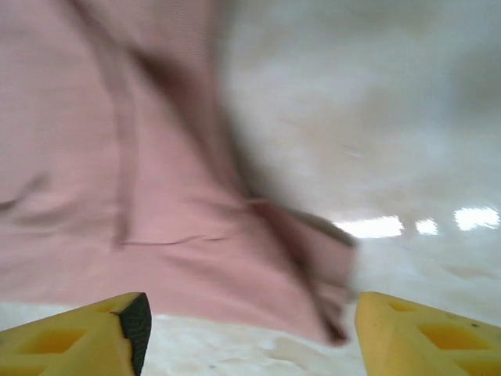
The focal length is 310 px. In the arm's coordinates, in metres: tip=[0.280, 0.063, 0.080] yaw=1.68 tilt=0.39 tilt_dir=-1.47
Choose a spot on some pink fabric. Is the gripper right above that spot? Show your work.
Pink fabric: pixel (124, 197)
Going straight down, the gripper lands at: (310, 194)
Error right in the image ≈ -0.130 m
Error up in the image ≈ -0.026 m
Image right, in the arm's axes = (cos(yaw), sin(yaw)) = (cos(1.68), sin(1.68)) = (-0.109, 0.994)
Image up, in the arm's axes = (-sin(yaw), cos(yaw)) = (-0.994, -0.109)
Move = error right × image right + error up × image up = -0.130 × (-0.109, 0.994) + (-0.026) × (-0.994, -0.109) = (0.040, -0.126) m
Target = tip + move = (0.280, 0.063) + (0.040, -0.126) = (0.320, -0.063) m
Distance to move = √(0.040² + (-0.126)²) = 0.132 m
Lined up (within 0.02 m)? 0.132 ≥ 0.02, so no
